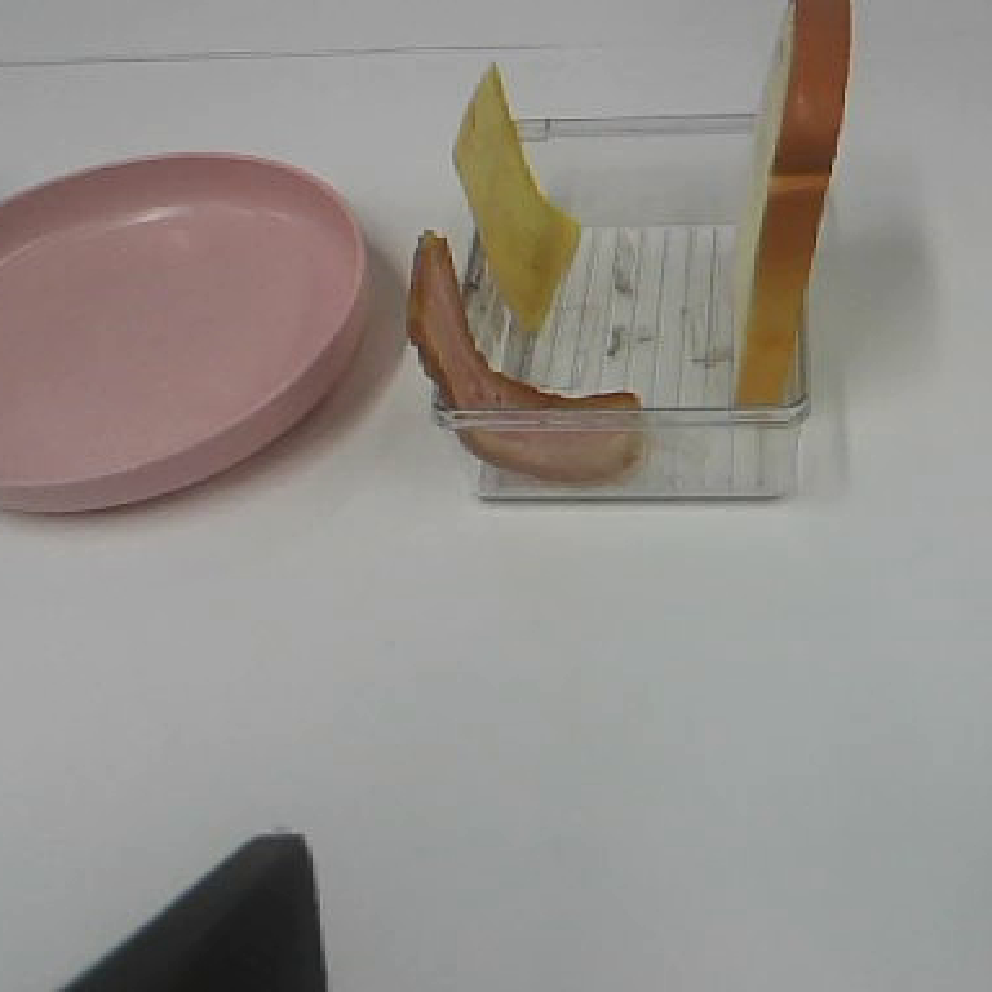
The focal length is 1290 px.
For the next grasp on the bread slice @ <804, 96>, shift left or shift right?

right

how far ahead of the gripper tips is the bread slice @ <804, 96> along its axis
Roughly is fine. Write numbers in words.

thirty-four centimetres

